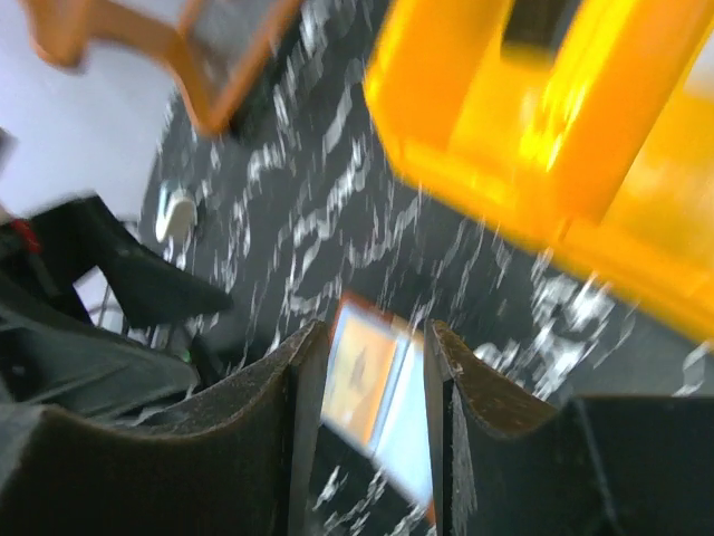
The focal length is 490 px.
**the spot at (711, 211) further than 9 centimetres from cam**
yes

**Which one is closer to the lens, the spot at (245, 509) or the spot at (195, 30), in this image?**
spot at (245, 509)

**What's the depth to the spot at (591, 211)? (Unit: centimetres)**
23

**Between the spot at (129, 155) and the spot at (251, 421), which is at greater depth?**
spot at (129, 155)

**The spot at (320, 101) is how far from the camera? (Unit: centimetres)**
43

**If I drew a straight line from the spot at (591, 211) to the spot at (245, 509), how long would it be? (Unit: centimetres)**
22

